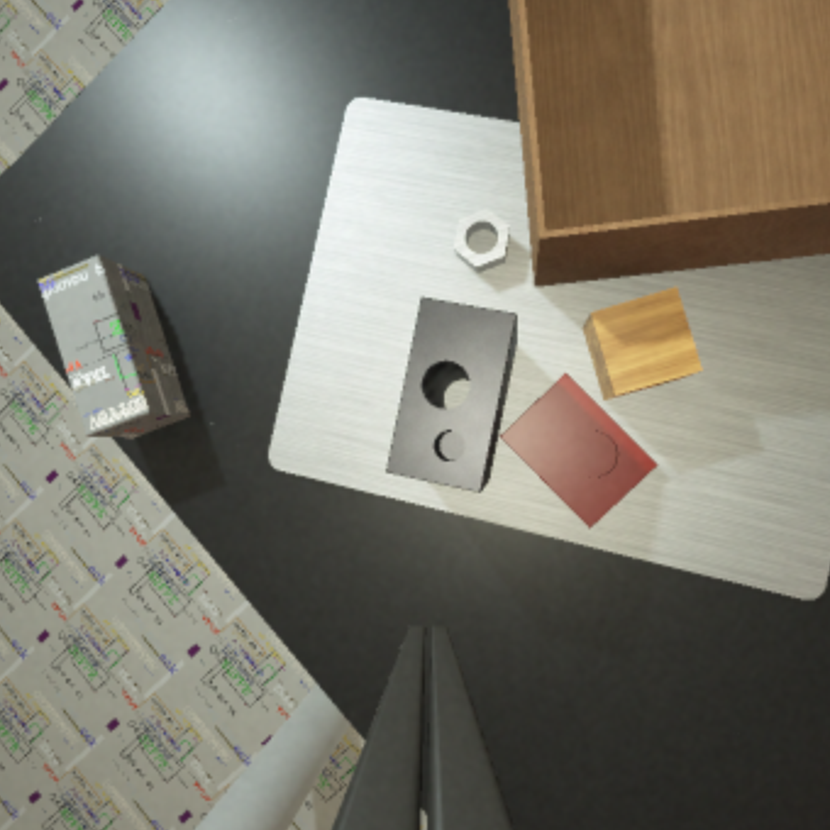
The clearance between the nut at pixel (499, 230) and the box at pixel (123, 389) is 17cm.
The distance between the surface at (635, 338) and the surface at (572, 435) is 6cm.
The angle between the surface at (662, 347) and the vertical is 90°.
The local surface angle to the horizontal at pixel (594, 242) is 89°.
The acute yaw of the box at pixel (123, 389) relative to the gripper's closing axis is 69°.
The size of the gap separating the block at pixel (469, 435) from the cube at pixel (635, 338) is 3cm.
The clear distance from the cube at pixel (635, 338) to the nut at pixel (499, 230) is 5cm.
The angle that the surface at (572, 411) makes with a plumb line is 90°.
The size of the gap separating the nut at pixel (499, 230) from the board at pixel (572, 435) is 7cm.
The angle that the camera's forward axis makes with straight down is 10°.
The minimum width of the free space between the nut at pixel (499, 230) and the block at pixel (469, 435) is 3cm.
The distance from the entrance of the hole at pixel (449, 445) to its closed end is 2cm.
